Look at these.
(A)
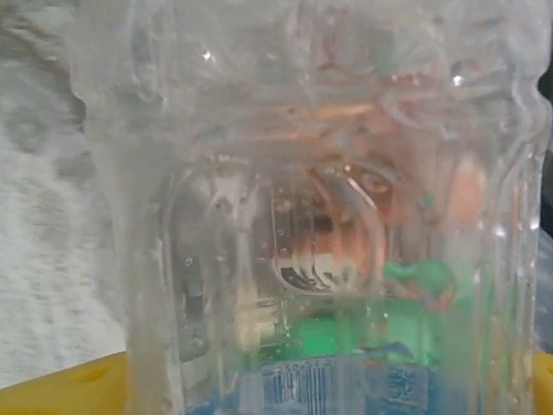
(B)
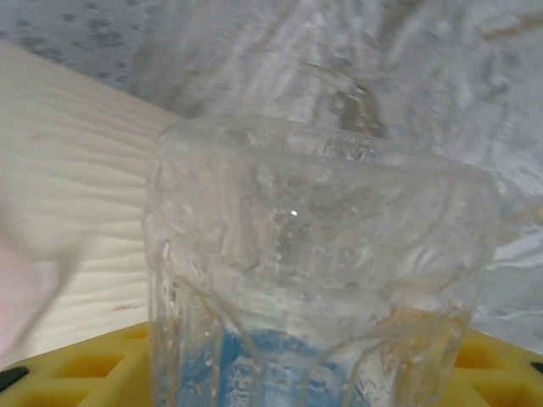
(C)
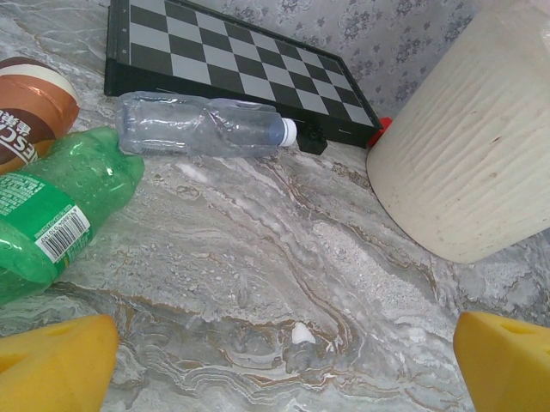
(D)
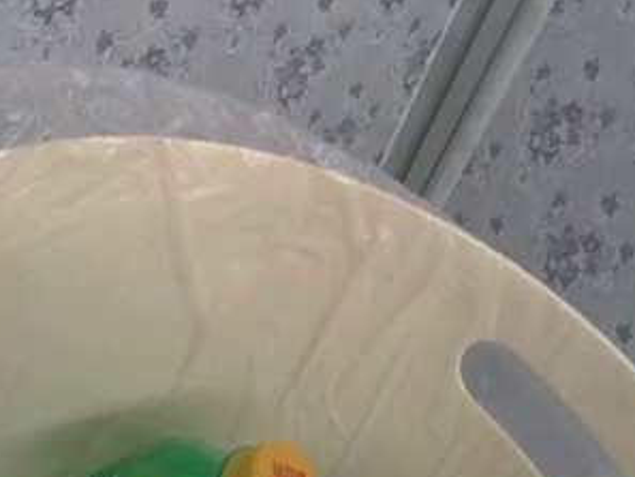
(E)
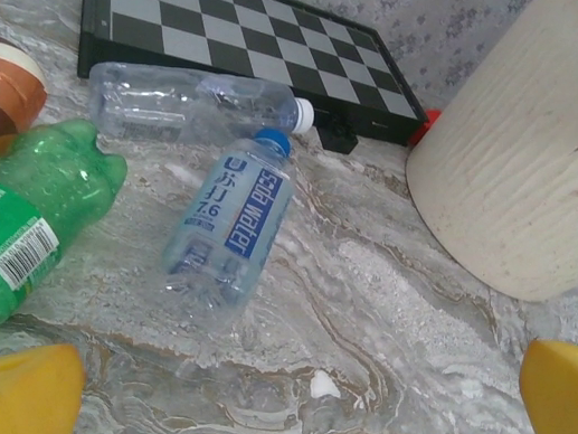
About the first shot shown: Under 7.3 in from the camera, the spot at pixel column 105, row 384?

yes

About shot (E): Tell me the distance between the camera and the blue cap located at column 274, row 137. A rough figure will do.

~14 in

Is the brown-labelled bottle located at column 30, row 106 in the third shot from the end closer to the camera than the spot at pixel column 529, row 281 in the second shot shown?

no

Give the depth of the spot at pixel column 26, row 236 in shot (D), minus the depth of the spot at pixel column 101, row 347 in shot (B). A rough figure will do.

8 in

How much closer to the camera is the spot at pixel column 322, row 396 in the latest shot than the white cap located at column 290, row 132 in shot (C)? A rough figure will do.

4 in

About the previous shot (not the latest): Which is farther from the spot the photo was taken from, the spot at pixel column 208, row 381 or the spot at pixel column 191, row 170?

the spot at pixel column 208, row 381

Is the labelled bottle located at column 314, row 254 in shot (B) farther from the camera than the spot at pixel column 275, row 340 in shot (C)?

no

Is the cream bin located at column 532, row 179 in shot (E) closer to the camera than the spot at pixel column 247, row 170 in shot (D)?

no

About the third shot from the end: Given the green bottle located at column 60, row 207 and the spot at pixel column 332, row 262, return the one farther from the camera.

the spot at pixel column 332, row 262

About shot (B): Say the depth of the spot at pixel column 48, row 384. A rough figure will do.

~2 in

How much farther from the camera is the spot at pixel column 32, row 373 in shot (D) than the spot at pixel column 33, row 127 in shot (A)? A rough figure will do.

3 in

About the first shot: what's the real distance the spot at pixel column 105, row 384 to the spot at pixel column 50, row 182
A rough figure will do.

~6 in

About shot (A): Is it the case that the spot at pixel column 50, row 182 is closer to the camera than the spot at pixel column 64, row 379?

no

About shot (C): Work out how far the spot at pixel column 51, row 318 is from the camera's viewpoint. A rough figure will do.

~8 in

